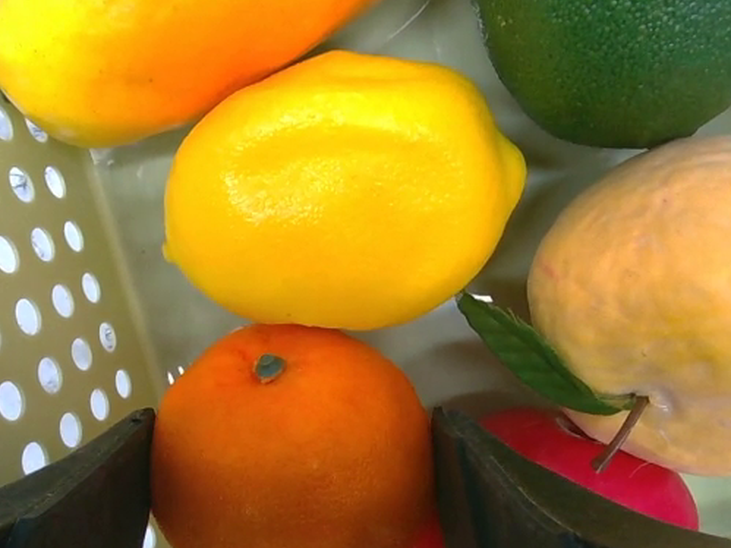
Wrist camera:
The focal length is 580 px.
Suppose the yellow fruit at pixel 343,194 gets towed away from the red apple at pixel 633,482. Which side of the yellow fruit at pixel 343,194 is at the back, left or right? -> right
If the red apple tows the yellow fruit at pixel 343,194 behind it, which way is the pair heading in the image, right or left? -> right
